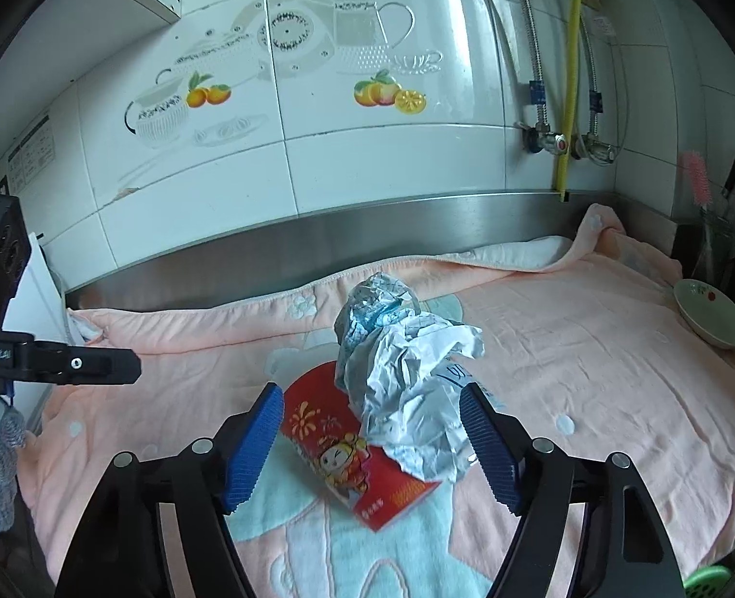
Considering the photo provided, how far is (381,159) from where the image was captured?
1.232ft

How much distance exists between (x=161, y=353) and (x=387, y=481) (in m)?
0.360

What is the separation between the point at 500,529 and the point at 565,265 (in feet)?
1.327

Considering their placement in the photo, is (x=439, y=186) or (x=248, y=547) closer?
(x=248, y=547)

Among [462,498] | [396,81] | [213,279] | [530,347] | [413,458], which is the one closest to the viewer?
[413,458]

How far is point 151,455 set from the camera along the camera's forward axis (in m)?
0.205

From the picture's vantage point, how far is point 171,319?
364 mm

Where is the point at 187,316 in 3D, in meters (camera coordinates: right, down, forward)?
(-0.259, 0.023, 0.371)

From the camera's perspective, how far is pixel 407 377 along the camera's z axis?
0.136 m

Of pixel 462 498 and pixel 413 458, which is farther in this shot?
pixel 462 498

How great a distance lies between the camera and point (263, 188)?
36.6cm

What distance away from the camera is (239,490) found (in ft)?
0.212

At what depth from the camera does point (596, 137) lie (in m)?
0.346

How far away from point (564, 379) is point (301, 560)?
0.275 m

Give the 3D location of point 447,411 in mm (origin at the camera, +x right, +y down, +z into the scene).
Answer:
(43, 60, 147)

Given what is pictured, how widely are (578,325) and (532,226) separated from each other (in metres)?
0.207

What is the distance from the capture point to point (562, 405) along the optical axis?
8.39 inches

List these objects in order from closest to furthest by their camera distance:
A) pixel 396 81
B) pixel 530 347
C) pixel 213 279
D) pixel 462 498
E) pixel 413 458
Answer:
pixel 413 458
pixel 462 498
pixel 530 347
pixel 396 81
pixel 213 279

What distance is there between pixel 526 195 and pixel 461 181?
11.4cm

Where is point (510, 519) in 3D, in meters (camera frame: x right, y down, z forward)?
(0.097, 0.149, 0.143)

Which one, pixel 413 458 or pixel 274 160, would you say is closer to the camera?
pixel 413 458

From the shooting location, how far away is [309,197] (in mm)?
385

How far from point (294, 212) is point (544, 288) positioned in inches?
14.45
